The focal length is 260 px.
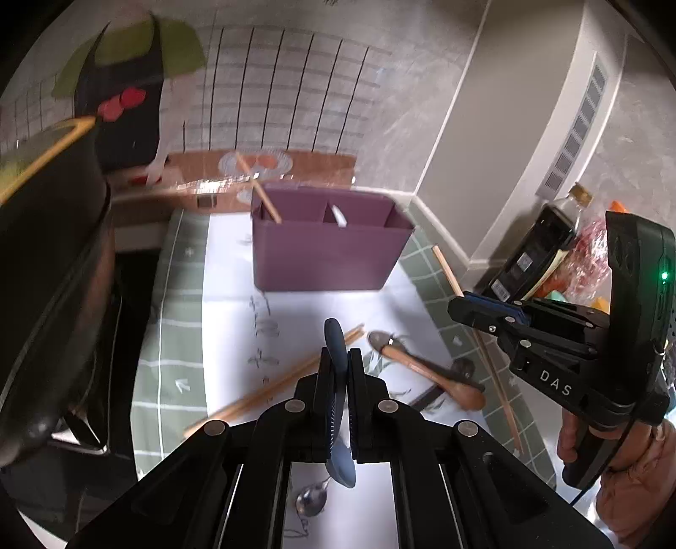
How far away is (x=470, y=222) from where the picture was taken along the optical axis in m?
0.378

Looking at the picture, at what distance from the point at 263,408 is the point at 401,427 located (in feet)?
0.658

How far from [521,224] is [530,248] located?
3.21 inches

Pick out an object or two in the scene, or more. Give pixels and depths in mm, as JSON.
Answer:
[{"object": "wooden spoon", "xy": [427, 370], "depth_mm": 289}, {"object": "metal spoon", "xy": [313, 501], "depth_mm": 171}, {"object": "dark sauce bottle", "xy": [537, 254], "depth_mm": 285}, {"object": "caddy", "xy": [325, 258], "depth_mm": 295}, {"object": "white utensil", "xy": [338, 213], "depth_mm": 313}, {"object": "white mat", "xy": [228, 321], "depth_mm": 275}]

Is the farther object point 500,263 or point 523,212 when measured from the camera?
point 500,263

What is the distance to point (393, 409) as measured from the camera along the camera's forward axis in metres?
0.075

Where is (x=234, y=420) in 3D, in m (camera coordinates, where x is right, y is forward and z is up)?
(-0.099, 0.207, -0.127)

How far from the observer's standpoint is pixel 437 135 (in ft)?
1.322

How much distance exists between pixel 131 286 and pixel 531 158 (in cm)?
55.5

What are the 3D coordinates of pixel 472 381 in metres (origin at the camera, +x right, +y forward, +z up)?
(0.173, 0.293, -0.125)

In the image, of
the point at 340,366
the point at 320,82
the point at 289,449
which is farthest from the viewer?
the point at 320,82

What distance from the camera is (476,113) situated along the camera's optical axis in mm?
314

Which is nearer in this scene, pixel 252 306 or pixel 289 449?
pixel 289 449

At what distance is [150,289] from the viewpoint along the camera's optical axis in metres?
0.266

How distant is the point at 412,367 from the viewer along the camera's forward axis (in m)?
0.292

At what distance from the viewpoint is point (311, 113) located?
0.324 m

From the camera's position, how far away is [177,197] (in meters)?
0.340

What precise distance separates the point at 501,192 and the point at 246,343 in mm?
392
